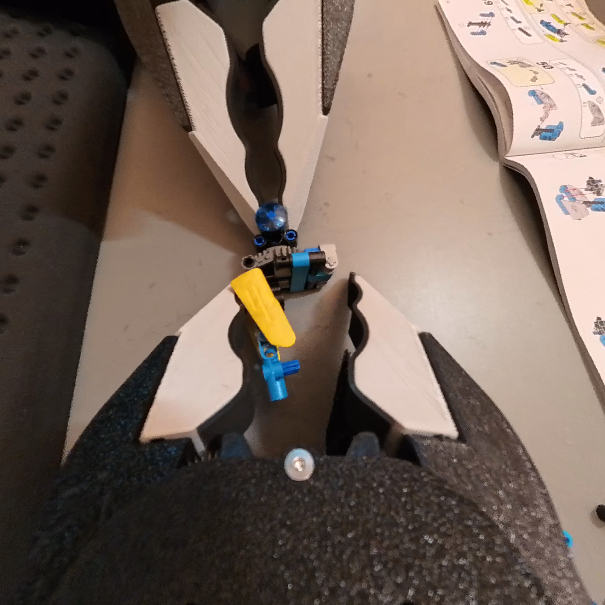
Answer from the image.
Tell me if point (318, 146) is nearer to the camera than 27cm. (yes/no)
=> yes
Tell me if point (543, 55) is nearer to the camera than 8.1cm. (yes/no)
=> no
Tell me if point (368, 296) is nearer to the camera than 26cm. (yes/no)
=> yes
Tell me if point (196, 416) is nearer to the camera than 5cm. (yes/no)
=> no
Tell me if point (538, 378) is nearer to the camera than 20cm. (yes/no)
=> yes
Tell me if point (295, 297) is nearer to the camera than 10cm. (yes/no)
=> no
